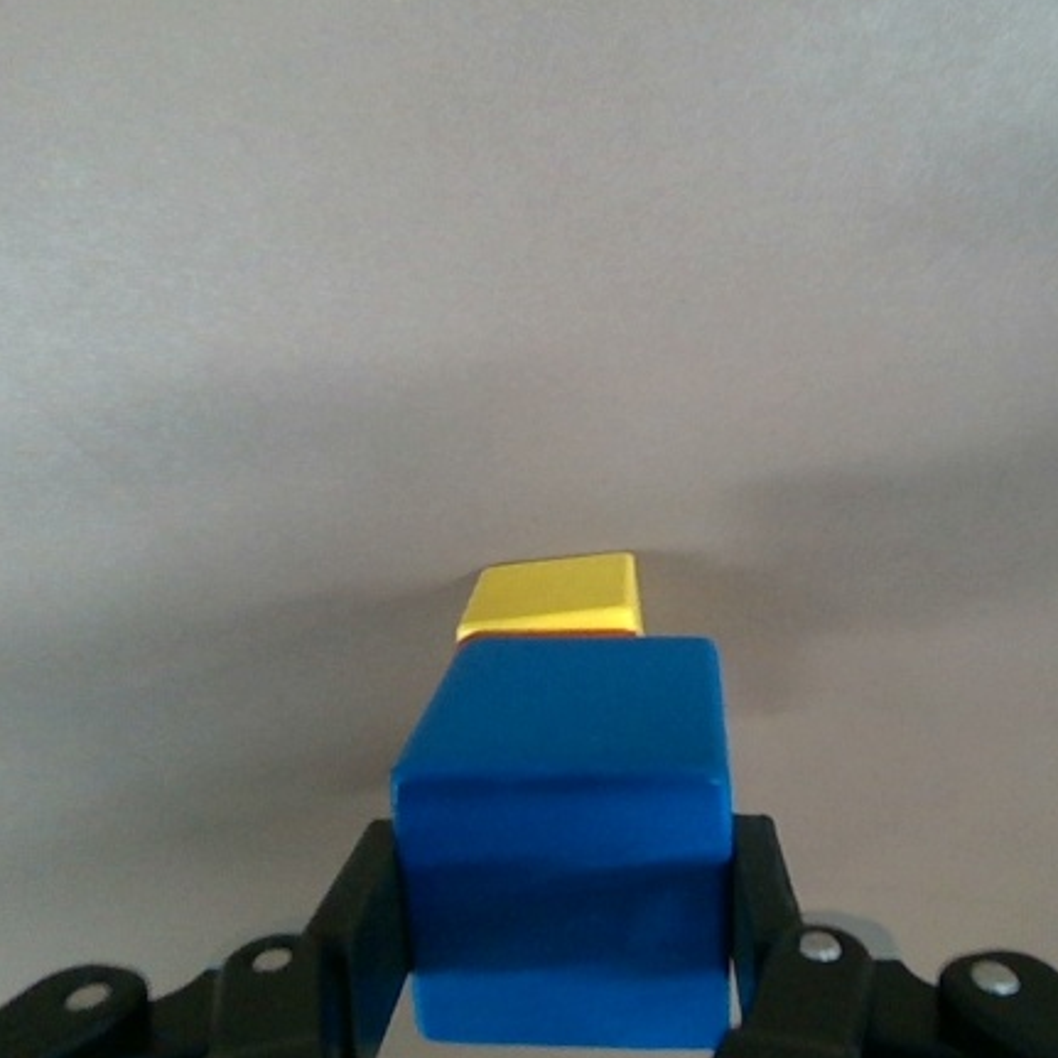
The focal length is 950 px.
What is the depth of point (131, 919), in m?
0.349
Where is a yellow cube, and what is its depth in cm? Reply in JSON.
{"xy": [580, 595], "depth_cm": 28.3}
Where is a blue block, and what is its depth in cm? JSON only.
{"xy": [563, 806], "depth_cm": 13.7}
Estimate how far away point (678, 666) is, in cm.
16.9
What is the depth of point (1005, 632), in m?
0.314
